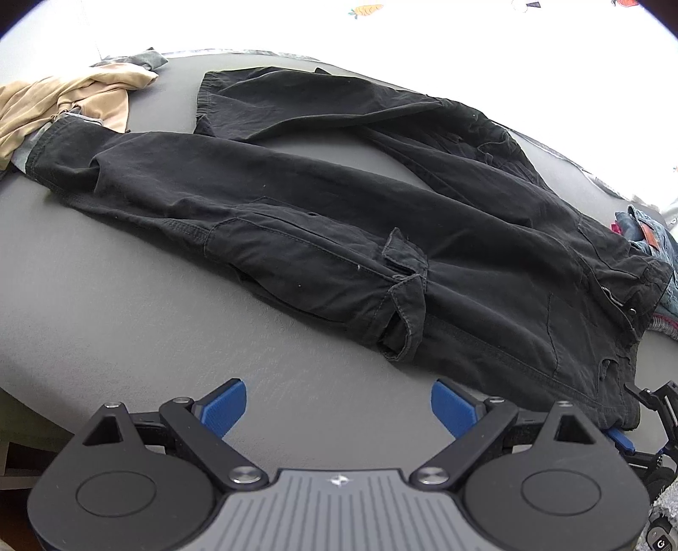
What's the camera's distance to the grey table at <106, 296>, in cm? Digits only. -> 24.3
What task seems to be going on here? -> A robot seems to be handling black trousers on a table, probably to fold them.
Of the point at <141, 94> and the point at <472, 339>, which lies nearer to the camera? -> point at <472, 339>
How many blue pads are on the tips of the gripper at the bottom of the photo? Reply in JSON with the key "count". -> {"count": 2}
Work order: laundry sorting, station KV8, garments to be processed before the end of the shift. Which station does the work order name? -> Station KV8
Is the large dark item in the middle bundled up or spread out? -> Spread out
